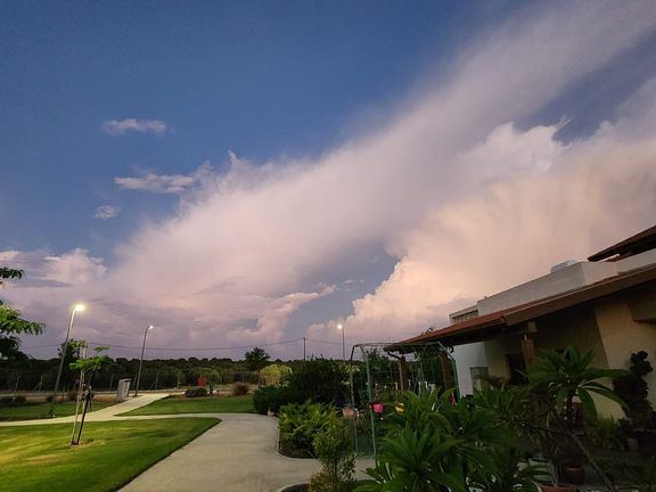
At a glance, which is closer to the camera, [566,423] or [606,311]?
[566,423]

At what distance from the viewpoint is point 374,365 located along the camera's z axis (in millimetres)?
14249

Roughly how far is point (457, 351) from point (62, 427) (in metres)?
22.7

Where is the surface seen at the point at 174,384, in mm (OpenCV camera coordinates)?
(-24009, 21506, 52238)

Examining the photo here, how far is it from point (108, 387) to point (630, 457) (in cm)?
5750

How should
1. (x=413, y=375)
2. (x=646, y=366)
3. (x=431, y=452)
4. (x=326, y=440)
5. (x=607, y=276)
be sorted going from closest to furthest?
(x=431, y=452), (x=326, y=440), (x=646, y=366), (x=607, y=276), (x=413, y=375)

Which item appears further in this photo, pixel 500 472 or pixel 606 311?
pixel 606 311

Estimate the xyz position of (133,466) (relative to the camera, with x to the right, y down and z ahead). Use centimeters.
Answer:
(-568, 640, 968)

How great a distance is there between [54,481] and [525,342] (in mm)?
12291

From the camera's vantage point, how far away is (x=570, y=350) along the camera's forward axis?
3532 millimetres

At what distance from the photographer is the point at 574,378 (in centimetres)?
356

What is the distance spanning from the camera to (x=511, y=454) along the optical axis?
12.7 ft

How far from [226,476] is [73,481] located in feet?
12.4

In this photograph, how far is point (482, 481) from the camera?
3.45 m

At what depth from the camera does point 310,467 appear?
989 cm

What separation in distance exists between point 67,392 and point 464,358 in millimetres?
42155

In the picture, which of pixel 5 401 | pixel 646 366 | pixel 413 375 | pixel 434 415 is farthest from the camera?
pixel 5 401

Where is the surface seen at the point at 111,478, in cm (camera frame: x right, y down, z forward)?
(-558, 596, 847)

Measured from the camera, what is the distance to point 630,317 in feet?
33.7

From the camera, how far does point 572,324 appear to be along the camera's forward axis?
11.8 meters

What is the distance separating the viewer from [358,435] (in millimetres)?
13816

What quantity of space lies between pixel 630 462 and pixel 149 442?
1509 cm

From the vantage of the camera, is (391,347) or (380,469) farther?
(391,347)
